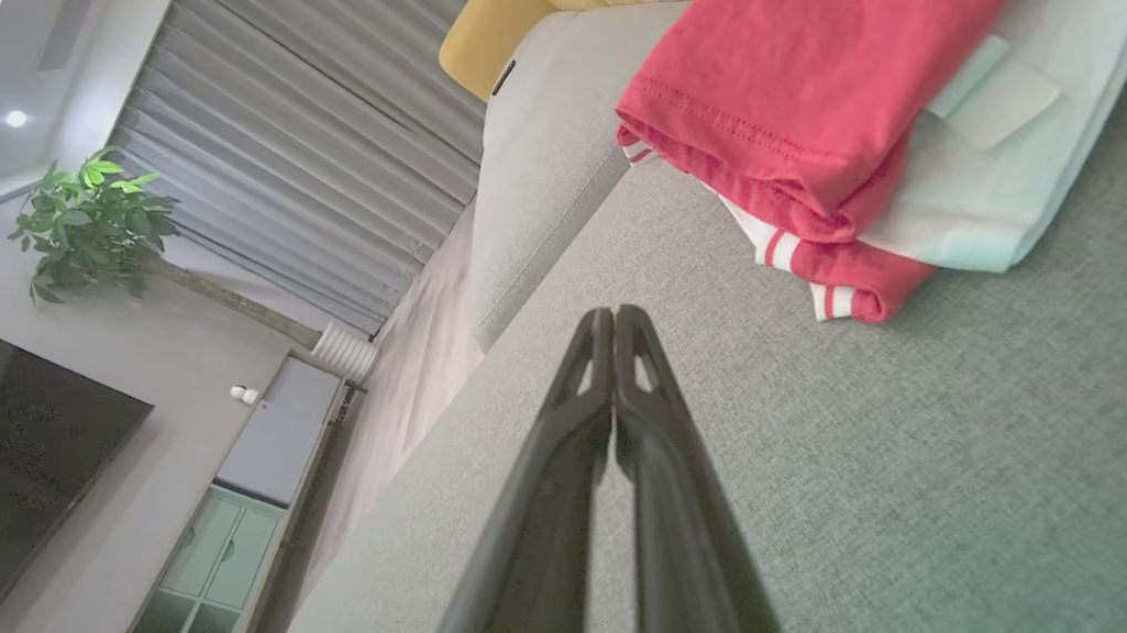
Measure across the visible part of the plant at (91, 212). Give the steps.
True span ≈ 70.5 cm
Edge pixels: (87, 160), (98, 284)
Span in the image = √((98 - 87)² + (284 - 160)²) = 124 px
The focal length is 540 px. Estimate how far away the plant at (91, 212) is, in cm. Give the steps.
Distance from the camera = focal length × true span / span in the image = 540 × 70.5 / 124 = 307.0 cm
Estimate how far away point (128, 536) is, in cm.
209.8
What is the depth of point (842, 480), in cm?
15.5
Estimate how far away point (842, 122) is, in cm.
16.9
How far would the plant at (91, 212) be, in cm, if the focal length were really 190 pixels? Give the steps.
Distance from the camera = focal length × true span / span in the image = 190 × 70.5 / 124 = 108.0 cm
